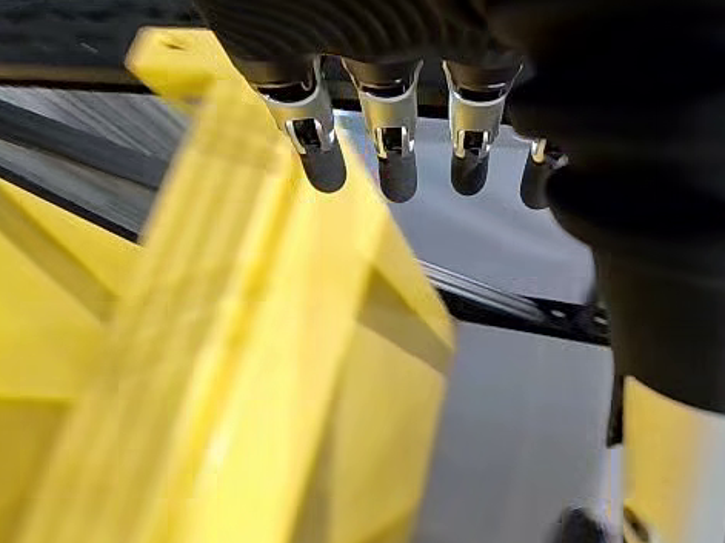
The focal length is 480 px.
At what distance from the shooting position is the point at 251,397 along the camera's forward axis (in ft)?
0.590

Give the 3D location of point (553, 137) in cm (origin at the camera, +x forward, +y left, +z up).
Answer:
(6.2, -2.5, 1.7)

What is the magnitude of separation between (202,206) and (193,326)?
43 millimetres

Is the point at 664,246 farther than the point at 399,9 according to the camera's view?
No

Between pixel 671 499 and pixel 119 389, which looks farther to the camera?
pixel 119 389

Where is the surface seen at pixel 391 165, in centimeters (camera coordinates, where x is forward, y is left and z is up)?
(16.5, -1.0, 3.6)

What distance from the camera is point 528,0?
2.19 inches

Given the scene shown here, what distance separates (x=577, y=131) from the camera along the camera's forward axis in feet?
0.186

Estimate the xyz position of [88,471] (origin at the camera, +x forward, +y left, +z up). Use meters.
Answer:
(0.163, 0.087, -0.065)

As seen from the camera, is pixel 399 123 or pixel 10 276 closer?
pixel 399 123

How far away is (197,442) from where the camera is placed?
0.519 ft

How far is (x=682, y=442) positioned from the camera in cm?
6.4

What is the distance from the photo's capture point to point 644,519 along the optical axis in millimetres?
77

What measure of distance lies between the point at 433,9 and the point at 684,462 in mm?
77

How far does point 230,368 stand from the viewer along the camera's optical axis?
166 millimetres

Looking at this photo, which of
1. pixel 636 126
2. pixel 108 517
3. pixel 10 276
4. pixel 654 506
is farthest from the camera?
pixel 10 276

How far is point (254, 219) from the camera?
173 millimetres

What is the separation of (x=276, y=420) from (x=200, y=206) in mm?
89

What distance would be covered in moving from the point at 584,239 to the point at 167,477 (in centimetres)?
14.5

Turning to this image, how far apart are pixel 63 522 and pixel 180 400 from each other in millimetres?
52

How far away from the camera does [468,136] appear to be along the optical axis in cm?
15.6

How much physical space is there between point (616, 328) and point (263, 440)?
0.525 feet

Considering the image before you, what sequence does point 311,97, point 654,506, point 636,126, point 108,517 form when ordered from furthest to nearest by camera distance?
point 108,517
point 311,97
point 654,506
point 636,126
